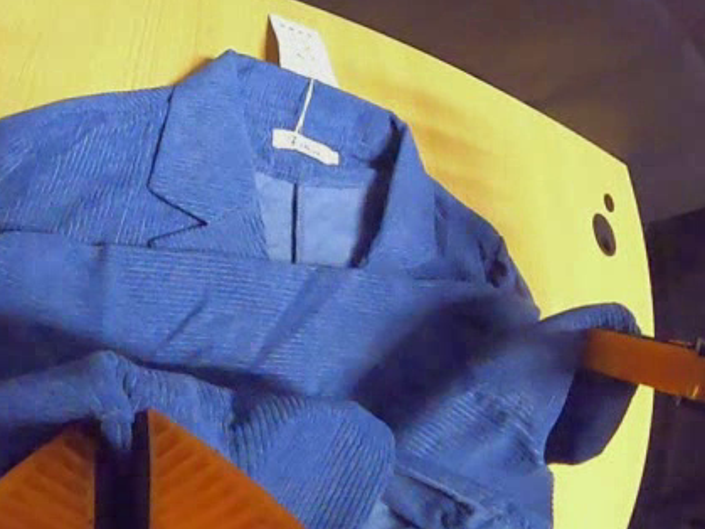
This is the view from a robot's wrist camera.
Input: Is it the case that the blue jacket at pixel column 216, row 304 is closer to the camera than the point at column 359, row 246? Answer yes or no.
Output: yes
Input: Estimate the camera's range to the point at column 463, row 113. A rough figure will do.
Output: 54 centimeters
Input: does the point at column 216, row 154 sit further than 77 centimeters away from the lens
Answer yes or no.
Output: no
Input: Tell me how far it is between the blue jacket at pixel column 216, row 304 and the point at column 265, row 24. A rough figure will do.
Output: 28 centimeters
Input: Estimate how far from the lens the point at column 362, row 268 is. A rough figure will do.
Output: 36 centimeters
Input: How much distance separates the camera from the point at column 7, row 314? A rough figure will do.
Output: 22 centimeters
